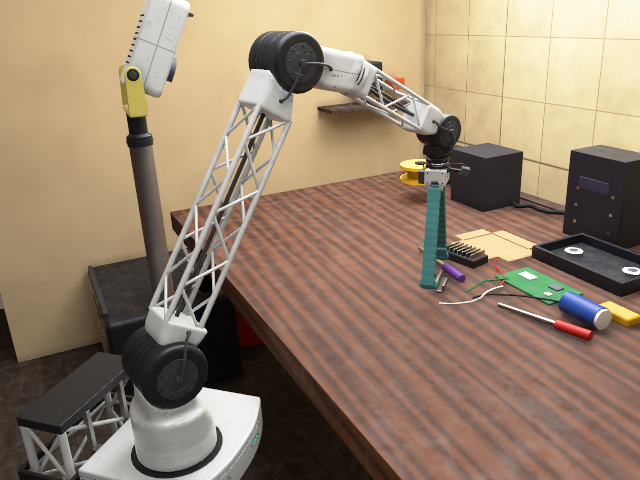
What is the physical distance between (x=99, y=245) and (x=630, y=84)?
246.6 centimetres

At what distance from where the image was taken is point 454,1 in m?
3.175

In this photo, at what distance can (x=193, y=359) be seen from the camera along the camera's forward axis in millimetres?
1286

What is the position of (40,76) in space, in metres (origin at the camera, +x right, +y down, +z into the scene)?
(-1.228, -0.719, 2.673)

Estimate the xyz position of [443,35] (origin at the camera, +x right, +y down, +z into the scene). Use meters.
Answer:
(0.672, -1.113, 3.310)

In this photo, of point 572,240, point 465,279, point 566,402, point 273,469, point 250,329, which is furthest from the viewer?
point 250,329

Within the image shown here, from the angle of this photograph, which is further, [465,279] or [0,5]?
[0,5]

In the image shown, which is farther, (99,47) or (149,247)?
(99,47)

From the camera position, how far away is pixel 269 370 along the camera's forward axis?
2.839m

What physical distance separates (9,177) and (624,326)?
2530 millimetres

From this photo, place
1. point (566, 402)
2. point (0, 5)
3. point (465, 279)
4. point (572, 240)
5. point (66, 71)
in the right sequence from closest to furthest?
point (566, 402)
point (465, 279)
point (572, 240)
point (0, 5)
point (66, 71)

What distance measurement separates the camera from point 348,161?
3.484 metres

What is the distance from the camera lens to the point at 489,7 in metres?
2.955

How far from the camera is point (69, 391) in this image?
4.675 ft

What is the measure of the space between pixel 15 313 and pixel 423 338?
222.7 centimetres

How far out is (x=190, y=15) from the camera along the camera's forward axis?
1.308 meters

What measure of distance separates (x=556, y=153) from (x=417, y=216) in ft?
2.705

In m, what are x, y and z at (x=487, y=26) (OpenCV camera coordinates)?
(0.824, -1.051, 2.993)

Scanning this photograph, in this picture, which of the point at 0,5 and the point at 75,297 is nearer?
the point at 0,5

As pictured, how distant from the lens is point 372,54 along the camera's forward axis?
131.72 inches

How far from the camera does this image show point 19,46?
8.542ft

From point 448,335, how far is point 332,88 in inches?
26.64

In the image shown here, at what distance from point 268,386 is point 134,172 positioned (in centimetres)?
156.6
